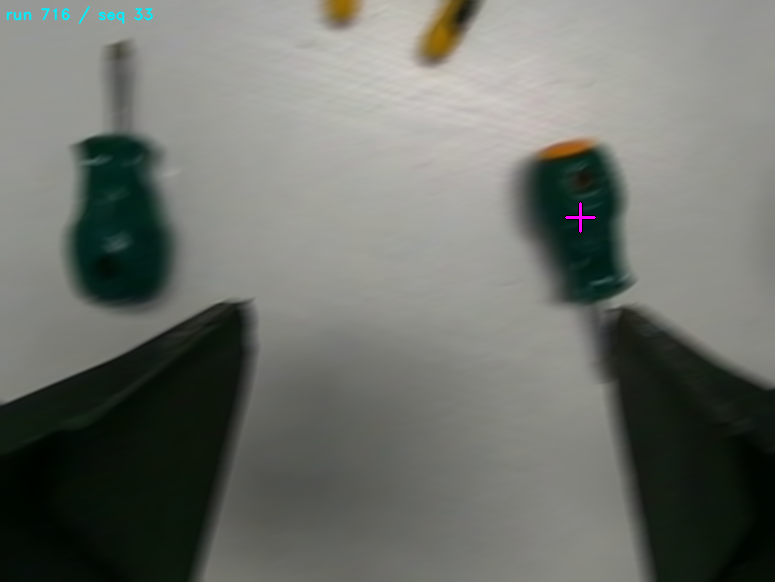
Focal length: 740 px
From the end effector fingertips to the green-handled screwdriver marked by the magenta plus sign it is 13.5cm.
